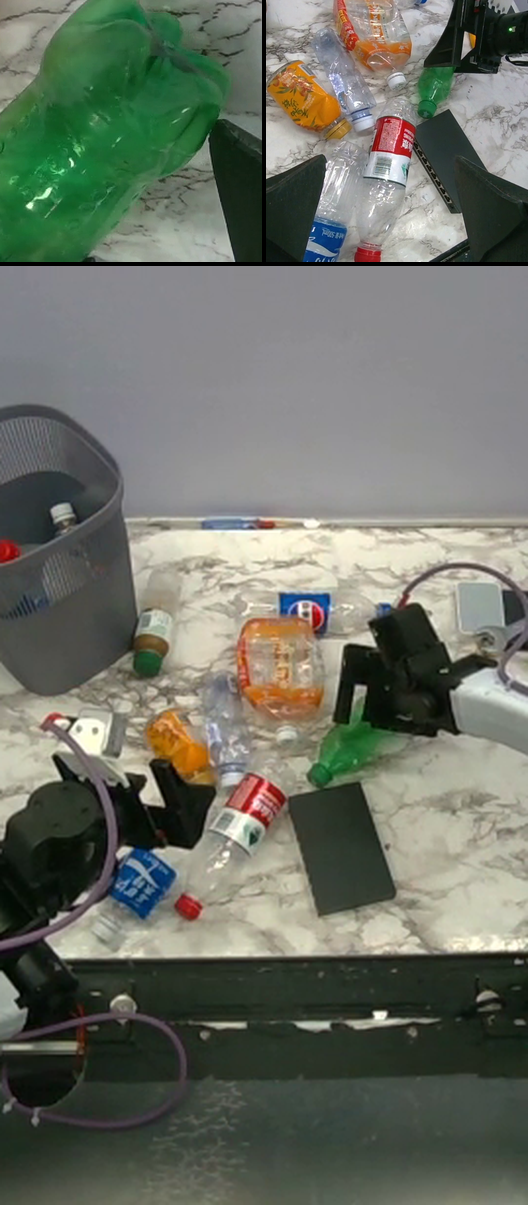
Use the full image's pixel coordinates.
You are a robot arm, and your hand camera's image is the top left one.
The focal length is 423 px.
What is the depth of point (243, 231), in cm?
11.3
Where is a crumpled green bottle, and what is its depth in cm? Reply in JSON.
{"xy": [112, 85], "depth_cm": 12.7}
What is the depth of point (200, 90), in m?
0.135
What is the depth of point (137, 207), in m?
0.193
